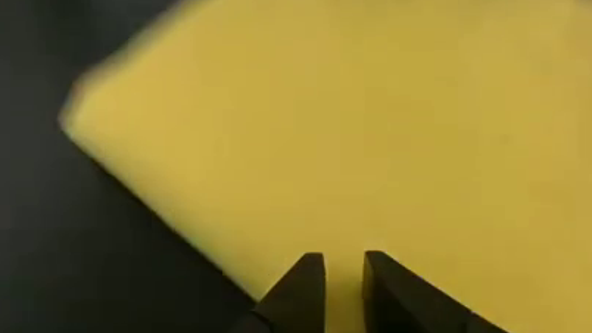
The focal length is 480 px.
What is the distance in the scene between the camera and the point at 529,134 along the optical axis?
0.162 metres

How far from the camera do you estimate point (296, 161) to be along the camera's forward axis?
16.7 centimetres

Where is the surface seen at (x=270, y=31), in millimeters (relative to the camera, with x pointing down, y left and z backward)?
(-56, 11, -203)

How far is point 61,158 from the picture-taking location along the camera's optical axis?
0.580 feet

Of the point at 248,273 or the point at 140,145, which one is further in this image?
the point at 140,145

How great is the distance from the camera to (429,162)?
16.2 cm

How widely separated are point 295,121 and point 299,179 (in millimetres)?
24

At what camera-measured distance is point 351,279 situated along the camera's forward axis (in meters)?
0.141

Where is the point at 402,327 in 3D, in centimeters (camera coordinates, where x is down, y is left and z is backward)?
(2.6, -1.7, -7.5)

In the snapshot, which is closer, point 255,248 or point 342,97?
point 255,248

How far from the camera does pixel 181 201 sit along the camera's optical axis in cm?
16.1

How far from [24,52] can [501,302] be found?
21.5 centimetres

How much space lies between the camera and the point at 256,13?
0.686 feet

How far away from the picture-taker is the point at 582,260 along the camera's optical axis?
14.0 cm

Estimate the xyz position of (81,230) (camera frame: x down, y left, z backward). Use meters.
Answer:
(0.021, 0.072, -0.158)

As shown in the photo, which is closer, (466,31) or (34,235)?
(34,235)

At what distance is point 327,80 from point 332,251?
0.230 feet

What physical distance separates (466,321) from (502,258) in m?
0.081

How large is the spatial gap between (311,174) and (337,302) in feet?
0.153

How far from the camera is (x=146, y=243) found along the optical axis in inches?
6.02

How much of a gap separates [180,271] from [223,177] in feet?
0.119
